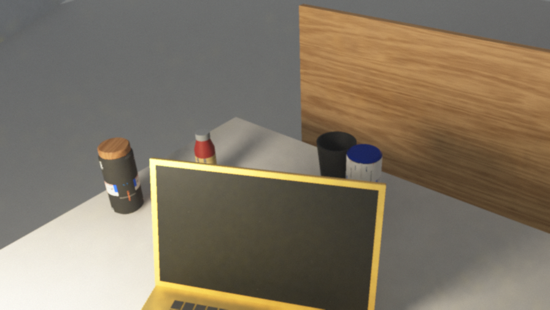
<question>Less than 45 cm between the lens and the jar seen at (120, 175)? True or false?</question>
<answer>False</answer>
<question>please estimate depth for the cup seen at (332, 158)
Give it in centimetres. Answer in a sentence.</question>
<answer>Along the camera's viewing axis, the cup seen at (332, 158) is 100.5 cm out.</answer>
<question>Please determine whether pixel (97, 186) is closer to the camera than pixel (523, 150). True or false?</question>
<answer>False</answer>
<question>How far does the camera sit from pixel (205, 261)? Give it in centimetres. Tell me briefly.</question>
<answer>The camera is separated from pixel (205, 261) by 81.6 cm.</answer>
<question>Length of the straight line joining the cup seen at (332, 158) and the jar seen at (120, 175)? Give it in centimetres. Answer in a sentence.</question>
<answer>Measured in 3D, the distance from the cup seen at (332, 158) to the jar seen at (120, 175) is 40.6 cm.</answer>
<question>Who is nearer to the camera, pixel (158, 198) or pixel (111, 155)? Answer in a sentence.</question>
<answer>Checking pixel (158, 198) against pixel (111, 155), the one with less depth is pixel (158, 198).</answer>
